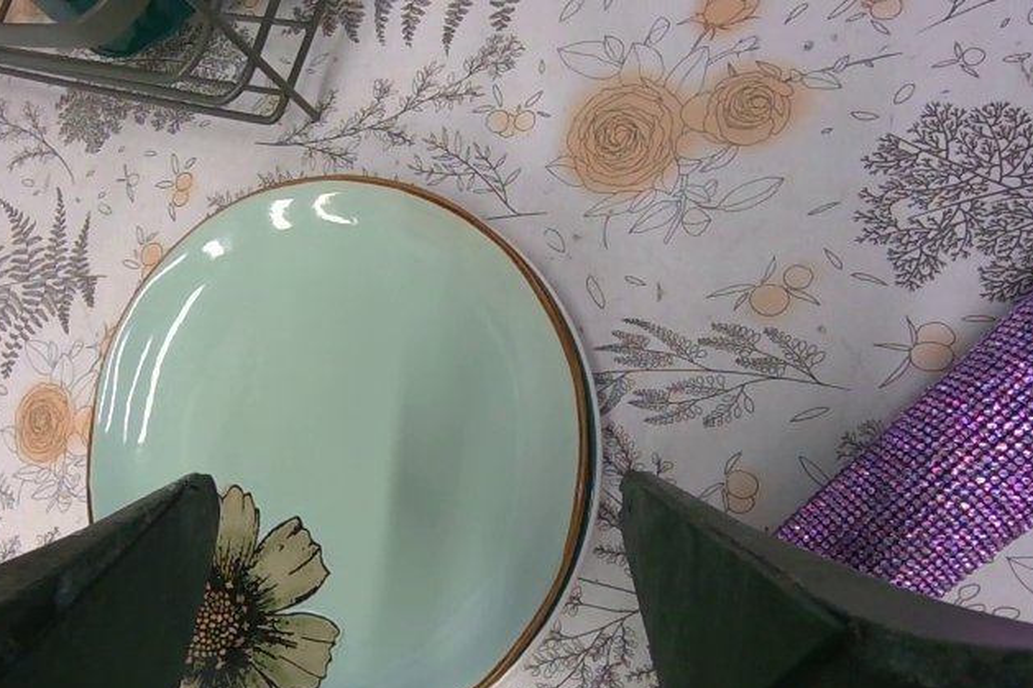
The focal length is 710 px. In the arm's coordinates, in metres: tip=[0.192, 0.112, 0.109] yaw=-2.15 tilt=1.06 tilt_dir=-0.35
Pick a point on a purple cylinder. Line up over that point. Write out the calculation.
Purple cylinder: pixel (982, 444)
Where the gripper would land: (525, 494)
Error right in the image ≈ 0.119 m
Error up in the image ≈ 0.011 m
Image right, in the arm's axes = (cos(yaw), sin(yaw)) = (cos(-2.15), sin(-2.15)) = (-0.547, -0.837)
Image up, in the arm's axes = (-sin(yaw), cos(yaw)) = (0.837, -0.547)
Move = error right × image right + error up × image up = 0.119 × (-0.547, -0.837) + 0.011 × (0.837, -0.547) = (-0.056, -0.106) m
New position = tip + move = (0.192, 0.112) + (-0.056, -0.106) = (0.136, 0.006) m
Distance to move = √((-0.056)² + (-0.106)²) = 0.120 m
Lined up already (within 0.02 m)? 0.120 ≥ 0.02, so no
